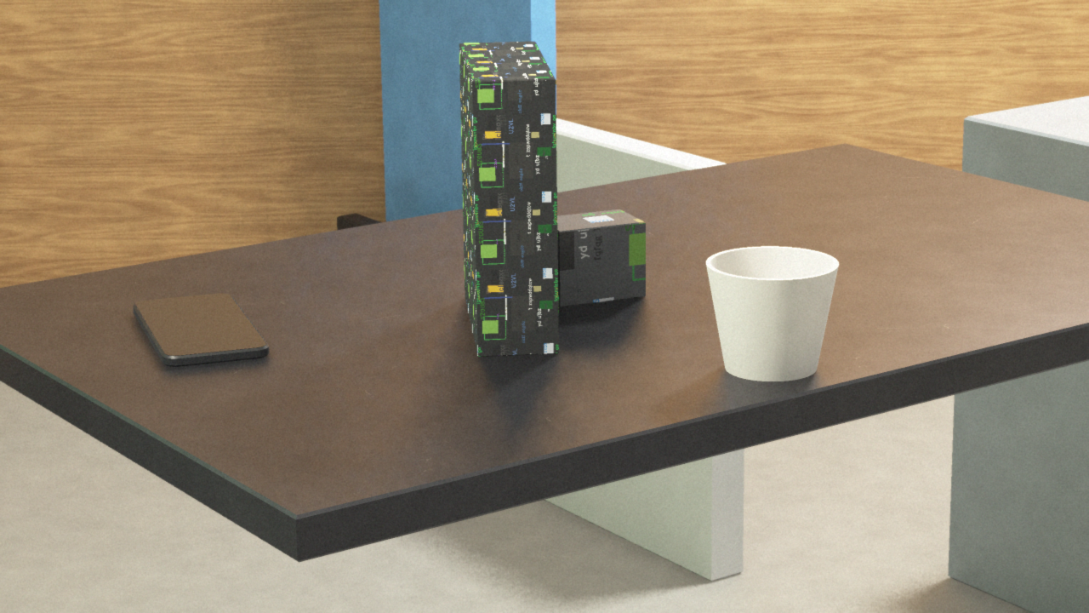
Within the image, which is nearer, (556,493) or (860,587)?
(556,493)

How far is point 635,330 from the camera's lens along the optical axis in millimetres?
1791

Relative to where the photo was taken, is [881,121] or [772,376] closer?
[772,376]

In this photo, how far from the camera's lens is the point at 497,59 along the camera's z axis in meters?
1.761

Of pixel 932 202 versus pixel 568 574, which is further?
pixel 568 574

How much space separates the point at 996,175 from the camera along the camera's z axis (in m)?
3.225

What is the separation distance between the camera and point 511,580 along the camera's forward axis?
11.326 ft

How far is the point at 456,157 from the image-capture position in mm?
4497

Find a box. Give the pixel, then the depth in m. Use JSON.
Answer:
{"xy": [510, 197], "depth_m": 1.702}

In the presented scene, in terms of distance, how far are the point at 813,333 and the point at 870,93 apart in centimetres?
312.2

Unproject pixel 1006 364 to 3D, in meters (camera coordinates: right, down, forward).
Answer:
(0.335, 0.042, 1.752)

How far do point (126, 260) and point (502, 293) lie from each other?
317.1cm

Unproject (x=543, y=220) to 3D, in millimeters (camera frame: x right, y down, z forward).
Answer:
(-1, -61, 1708)

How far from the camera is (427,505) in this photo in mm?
1478

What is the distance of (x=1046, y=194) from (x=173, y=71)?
2775 millimetres

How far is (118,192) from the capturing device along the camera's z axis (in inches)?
187.00

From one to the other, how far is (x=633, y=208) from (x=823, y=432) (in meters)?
1.957

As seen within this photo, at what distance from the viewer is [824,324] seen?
1.674 metres
